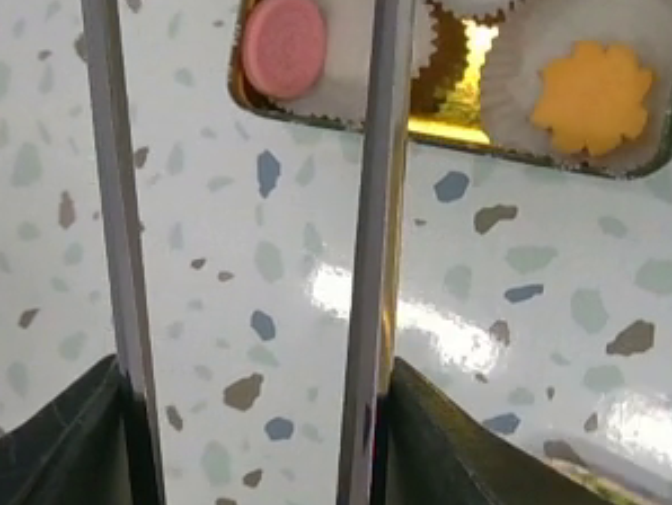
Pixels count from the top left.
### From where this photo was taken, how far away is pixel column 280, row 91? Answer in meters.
Around 0.376 meters.

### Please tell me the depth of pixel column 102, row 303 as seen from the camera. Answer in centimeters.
That's 46.8 centimeters.

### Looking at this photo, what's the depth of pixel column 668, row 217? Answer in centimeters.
35.2 centimeters.

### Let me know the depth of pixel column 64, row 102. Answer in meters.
Around 0.465 meters.

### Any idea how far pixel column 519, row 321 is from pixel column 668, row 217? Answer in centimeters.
Somewhere around 7.2 centimeters.

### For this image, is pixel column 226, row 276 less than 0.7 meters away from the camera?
Yes

